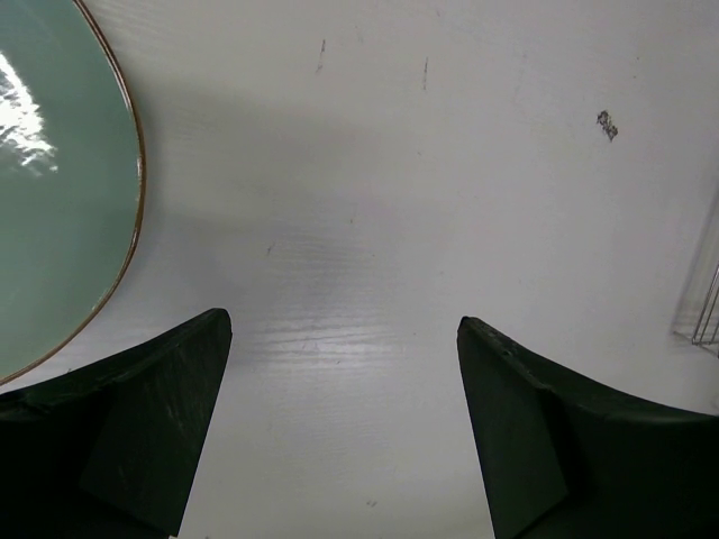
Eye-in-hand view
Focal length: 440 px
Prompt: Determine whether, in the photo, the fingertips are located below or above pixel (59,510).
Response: Above.

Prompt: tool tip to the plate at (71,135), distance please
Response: Roughly 131 millimeters.

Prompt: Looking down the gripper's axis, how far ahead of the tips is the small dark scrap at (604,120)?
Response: Roughly 221 millimeters.

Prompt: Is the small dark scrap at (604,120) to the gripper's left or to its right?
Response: Right.

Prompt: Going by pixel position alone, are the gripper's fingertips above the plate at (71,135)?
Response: No.

